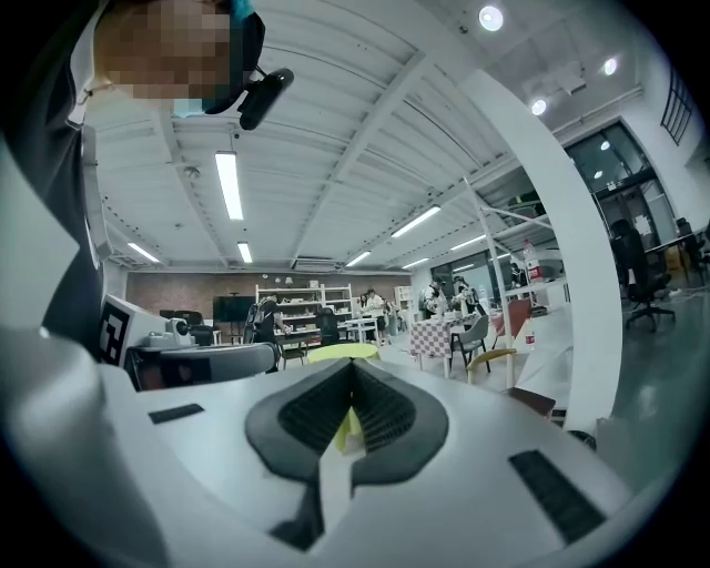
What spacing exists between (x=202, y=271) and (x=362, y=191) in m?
5.049

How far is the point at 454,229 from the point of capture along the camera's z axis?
4207 mm

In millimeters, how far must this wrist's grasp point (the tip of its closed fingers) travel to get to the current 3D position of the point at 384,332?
5072

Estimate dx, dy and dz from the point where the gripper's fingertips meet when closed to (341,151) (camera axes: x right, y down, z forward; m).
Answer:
(-0.144, -1.614, 1.680)

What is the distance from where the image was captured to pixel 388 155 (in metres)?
1.903

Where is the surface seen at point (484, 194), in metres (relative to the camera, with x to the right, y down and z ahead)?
(1.152, -0.727, 1.161)

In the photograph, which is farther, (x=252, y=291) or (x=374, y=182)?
(x=252, y=291)

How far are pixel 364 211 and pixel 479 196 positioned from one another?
89.09 inches

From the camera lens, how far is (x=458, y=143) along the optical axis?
1.628 meters

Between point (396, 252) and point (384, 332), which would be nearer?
point (384, 332)

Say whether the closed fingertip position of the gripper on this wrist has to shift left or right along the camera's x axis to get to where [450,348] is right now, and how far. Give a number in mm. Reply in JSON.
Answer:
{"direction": "right", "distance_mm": 1198}

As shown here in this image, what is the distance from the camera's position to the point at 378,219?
11.530 feet

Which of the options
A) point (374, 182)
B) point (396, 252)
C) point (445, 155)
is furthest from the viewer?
point (396, 252)

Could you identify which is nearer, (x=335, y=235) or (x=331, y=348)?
(x=331, y=348)

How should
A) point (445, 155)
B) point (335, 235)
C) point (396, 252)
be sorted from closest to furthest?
point (445, 155), point (335, 235), point (396, 252)

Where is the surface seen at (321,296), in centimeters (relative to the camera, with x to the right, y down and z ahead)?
(-104.2, 63.4, 532.6)

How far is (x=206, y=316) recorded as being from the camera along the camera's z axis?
387.2 cm

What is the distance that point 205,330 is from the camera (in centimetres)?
134.8

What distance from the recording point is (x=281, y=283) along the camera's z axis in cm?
502.7

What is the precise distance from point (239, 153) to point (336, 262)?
13.768 ft

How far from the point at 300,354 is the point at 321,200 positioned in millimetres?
2798

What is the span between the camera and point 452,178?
228.9 centimetres

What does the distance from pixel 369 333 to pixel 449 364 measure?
131.23 inches

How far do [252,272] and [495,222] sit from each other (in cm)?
723.4

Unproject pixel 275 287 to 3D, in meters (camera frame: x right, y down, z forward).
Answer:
(-2.407, 0.333, 4.903)

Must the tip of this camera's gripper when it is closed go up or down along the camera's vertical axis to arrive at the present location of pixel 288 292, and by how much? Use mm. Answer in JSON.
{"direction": "down", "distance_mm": 422}

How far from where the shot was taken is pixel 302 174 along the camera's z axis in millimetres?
2059
